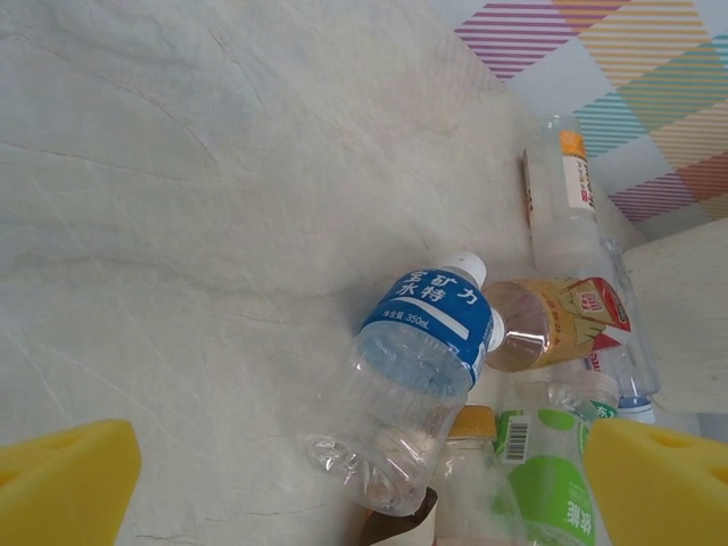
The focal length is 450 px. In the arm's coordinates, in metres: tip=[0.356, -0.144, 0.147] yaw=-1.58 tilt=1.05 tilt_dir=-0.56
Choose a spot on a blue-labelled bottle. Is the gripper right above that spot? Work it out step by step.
Blue-labelled bottle: pixel (382, 414)
Where the gripper would land: (152, 448)
Gap right in the image ≈ 0.083 m
Gap up in the image ≈ 0.014 m
Image right, in the arm's axes = (cos(yaw), sin(yaw)) = (cos(-1.58), sin(-1.58)) = (-0.009, -1.000)
Image up, in the arm's axes = (-sin(yaw), cos(yaw)) = (1.000, -0.009)
Move = gap right × image right + gap up × image up = 0.083 × (-0.009, -1.000) + 0.014 × (1.000, -0.009) = (0.013, -0.083) m
Target = tip + move = (0.356, -0.144) + (0.013, -0.083) = (0.369, -0.227) m
Length of the move = √(0.013² + (-0.083)²) = 0.084 m
Lined up (within 0.02 m)? 0.084 ≥ 0.02, so no
